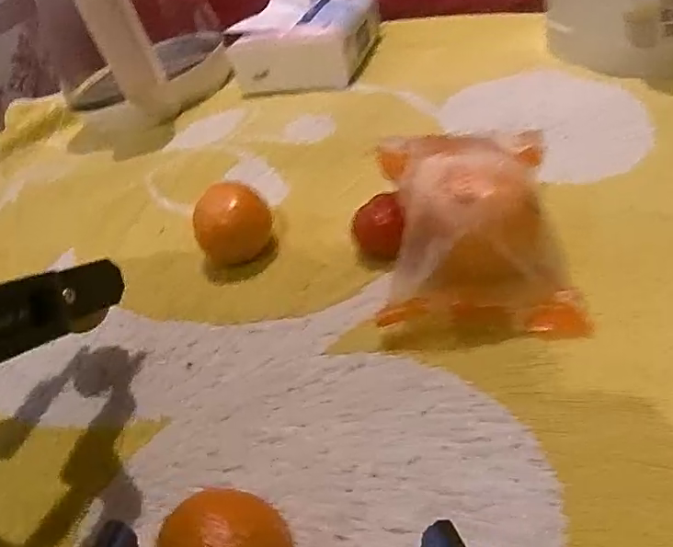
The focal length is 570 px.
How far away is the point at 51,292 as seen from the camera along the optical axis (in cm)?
13.5

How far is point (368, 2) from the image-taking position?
465 mm

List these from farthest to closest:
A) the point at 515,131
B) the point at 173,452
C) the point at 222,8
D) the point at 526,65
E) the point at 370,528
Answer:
the point at 222,8 > the point at 526,65 > the point at 515,131 > the point at 173,452 > the point at 370,528

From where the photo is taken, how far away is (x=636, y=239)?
8.82 inches

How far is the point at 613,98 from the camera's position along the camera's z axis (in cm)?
32.8

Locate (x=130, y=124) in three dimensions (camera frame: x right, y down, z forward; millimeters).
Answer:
(-168, -132, 446)

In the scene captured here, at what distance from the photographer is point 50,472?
18.3 cm

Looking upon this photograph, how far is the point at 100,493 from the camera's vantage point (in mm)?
173

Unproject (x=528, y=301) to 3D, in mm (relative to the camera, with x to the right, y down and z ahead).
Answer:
(68, 8, 194)

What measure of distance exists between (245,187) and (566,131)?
0.186 metres

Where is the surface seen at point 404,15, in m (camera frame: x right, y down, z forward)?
(0.119, -0.429, 0.860)

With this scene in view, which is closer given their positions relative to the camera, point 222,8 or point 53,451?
point 53,451

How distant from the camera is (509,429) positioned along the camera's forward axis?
0.164m

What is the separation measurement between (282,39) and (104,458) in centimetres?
33.7

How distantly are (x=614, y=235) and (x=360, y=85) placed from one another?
24.4 centimetres

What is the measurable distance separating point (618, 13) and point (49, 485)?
17.63 inches

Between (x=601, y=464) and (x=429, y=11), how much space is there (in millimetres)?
855

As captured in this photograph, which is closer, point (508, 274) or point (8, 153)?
point (508, 274)

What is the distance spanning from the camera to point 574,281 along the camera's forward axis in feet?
0.690

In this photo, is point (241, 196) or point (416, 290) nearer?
point (416, 290)

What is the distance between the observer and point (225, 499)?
13.0 cm

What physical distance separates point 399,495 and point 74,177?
35.0cm

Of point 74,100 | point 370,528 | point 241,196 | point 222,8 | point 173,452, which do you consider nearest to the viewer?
point 370,528
